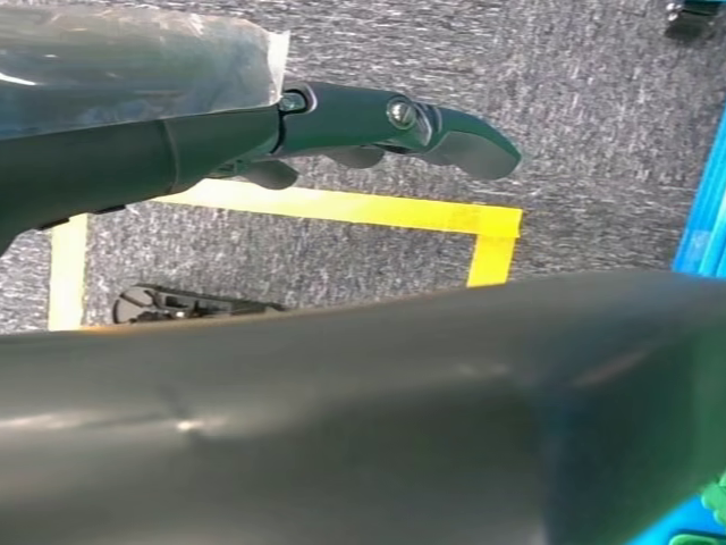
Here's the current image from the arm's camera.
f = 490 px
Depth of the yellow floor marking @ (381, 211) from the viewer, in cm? The yellow floor marking @ (381, 211) sits about 20.2 centimetres away.
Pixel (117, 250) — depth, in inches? About 8.5 inches.
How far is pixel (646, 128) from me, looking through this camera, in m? Depth: 0.191 metres.
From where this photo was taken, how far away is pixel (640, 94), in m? Roughly 0.188 metres.
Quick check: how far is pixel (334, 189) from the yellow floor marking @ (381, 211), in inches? Around 0.9 inches.
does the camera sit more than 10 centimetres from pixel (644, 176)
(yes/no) Yes.
